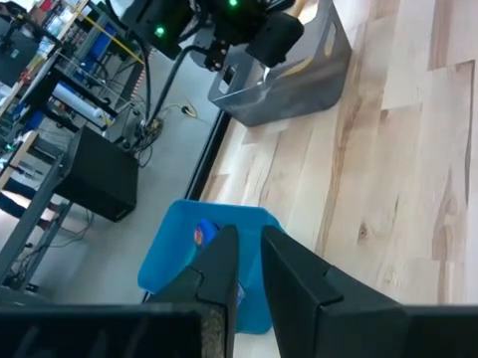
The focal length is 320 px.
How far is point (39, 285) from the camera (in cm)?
302.8
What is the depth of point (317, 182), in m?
0.391
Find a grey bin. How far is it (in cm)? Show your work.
Position in the image: (298, 93)
Edge pixels: (223, 109), (347, 41)
Apparent size = √((347 − 223)² + (109 − 41)²) = 141 px
Physical size ≈ 20.4 cm
Distance = focal length × physical size / apparent size = 320 × 20.4 / 141 = 46.3 cm
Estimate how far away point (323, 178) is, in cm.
38.6
